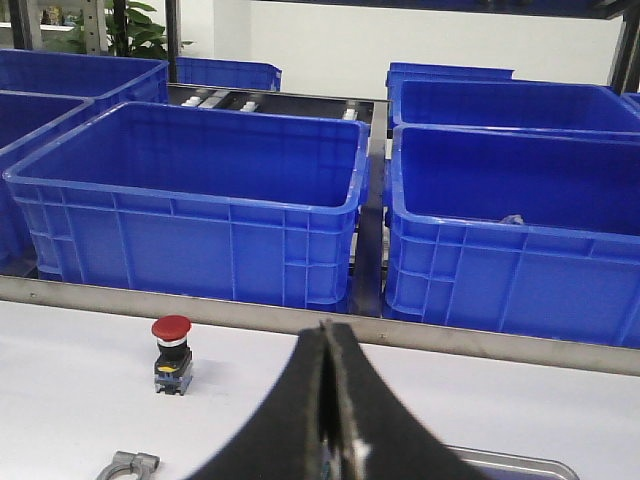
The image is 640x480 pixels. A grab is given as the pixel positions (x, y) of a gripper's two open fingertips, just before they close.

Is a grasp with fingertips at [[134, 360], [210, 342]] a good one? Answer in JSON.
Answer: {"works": true}

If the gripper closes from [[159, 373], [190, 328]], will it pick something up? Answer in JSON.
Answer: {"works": true}

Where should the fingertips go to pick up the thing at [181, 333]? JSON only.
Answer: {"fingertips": [[142, 354], [202, 345]]}

